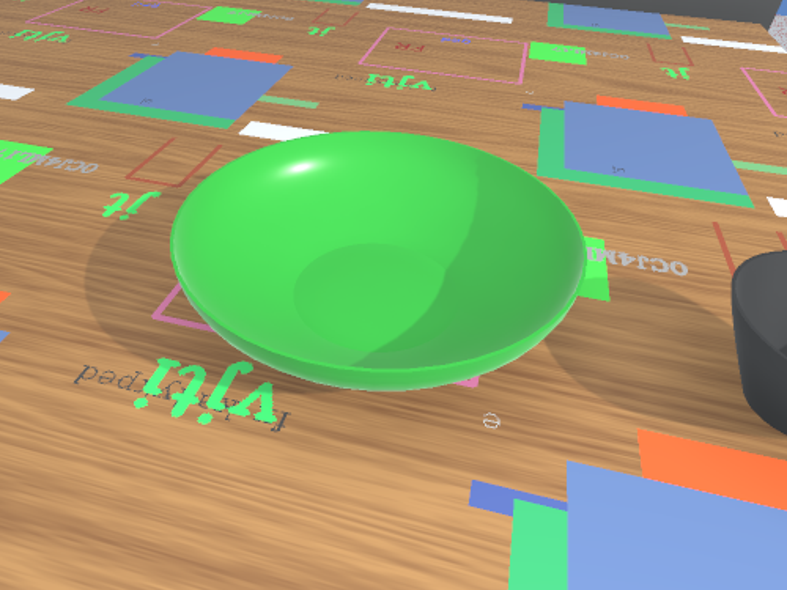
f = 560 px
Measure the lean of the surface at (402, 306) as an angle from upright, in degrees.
90
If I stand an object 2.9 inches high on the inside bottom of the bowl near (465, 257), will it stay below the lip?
no
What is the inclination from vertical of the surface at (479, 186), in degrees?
37
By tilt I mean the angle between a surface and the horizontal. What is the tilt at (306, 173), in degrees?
50
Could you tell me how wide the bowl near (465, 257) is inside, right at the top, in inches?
6.9
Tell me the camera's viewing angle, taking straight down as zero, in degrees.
49
